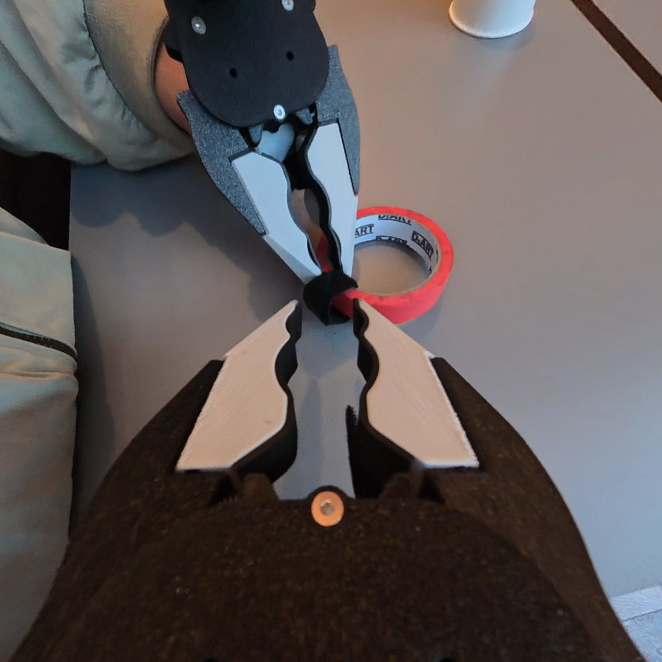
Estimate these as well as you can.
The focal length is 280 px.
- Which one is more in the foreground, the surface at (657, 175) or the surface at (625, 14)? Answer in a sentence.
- The surface at (657, 175) is closer.
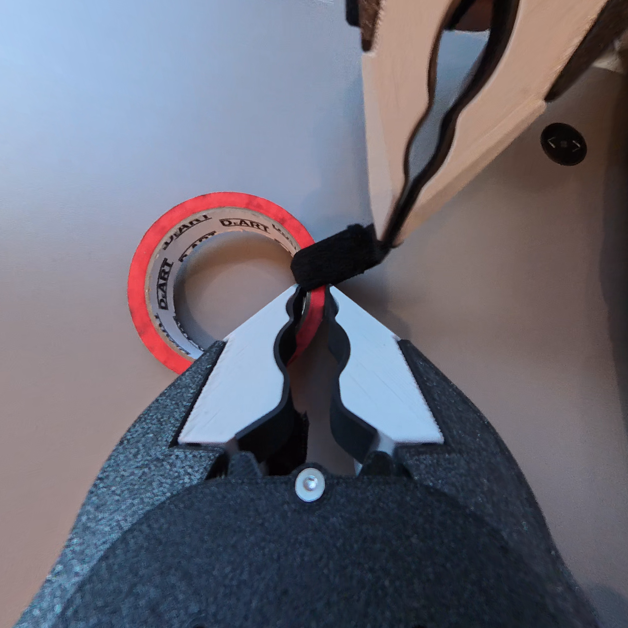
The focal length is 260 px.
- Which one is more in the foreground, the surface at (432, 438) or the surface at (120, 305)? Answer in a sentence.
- The surface at (432, 438) is closer.
